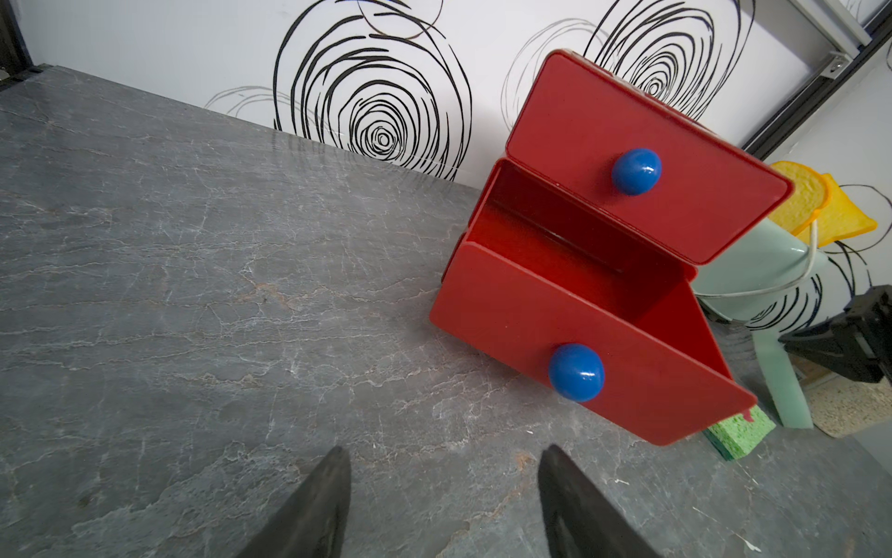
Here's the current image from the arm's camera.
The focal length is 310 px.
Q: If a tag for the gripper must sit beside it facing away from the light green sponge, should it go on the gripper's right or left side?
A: Left
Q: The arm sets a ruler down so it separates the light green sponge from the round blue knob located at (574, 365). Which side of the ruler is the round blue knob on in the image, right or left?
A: Left
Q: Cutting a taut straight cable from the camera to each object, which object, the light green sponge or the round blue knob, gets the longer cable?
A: The light green sponge
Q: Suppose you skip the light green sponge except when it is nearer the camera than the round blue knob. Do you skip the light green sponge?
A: Yes
